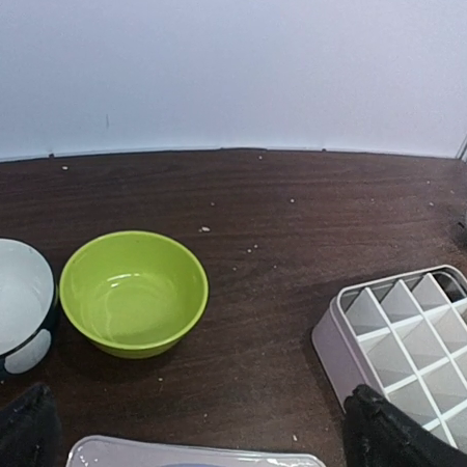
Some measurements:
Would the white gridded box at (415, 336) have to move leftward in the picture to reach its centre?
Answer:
Yes
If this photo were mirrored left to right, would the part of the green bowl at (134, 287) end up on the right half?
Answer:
Yes
